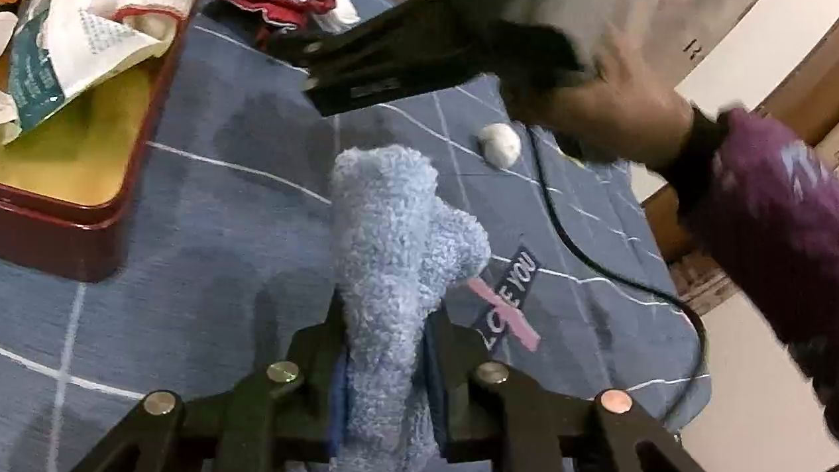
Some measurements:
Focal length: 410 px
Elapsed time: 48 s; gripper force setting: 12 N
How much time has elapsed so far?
48 s
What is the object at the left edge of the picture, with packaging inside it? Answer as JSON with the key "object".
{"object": "red tin"}
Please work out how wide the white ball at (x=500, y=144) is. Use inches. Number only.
1.7
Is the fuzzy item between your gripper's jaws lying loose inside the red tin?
No, your gripper is holding it.
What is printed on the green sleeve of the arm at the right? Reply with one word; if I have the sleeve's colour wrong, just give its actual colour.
Purple
